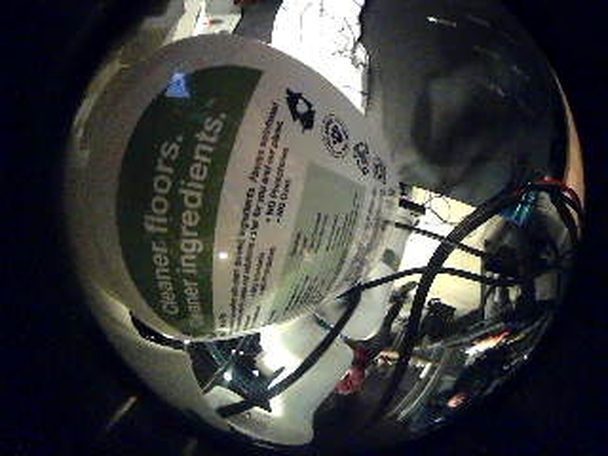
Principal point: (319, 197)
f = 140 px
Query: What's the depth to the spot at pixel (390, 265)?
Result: approx. 278 mm
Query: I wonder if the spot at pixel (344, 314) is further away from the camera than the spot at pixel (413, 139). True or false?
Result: false
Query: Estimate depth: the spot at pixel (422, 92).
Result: approx. 169 mm
